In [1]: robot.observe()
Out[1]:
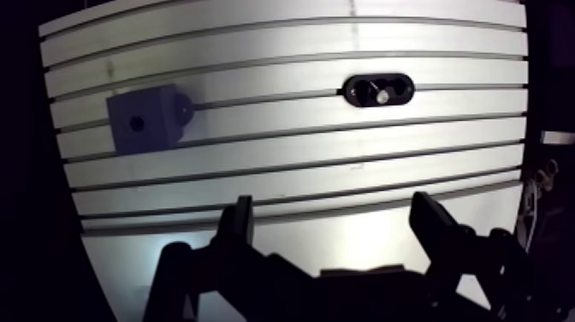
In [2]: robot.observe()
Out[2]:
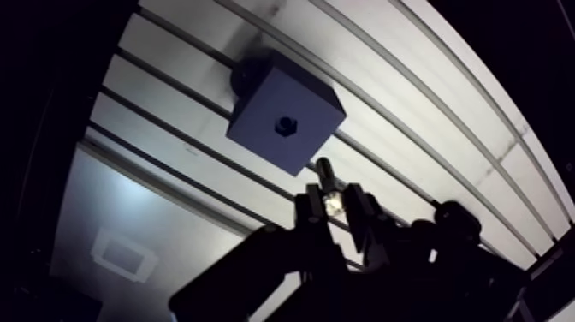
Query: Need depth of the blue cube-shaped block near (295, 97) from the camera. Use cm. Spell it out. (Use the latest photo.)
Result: twenty-six centimetres
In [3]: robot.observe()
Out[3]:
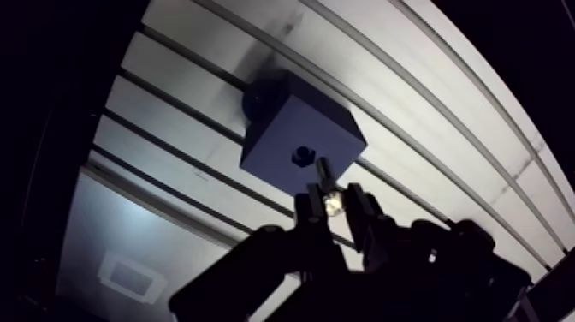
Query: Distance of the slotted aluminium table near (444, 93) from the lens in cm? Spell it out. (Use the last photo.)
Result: thirty centimetres
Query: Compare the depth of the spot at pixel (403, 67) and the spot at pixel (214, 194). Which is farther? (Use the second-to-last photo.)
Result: the spot at pixel (214, 194)
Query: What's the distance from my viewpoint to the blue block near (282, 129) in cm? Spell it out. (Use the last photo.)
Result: twenty-five centimetres
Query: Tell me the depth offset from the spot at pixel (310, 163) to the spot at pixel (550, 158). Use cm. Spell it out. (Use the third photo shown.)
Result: seven centimetres
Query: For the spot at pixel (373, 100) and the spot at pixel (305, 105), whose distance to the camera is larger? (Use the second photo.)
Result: the spot at pixel (373, 100)
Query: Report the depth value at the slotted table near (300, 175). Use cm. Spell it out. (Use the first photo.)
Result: forty-seven centimetres
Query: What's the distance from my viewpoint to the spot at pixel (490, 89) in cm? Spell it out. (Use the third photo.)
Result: thirty centimetres
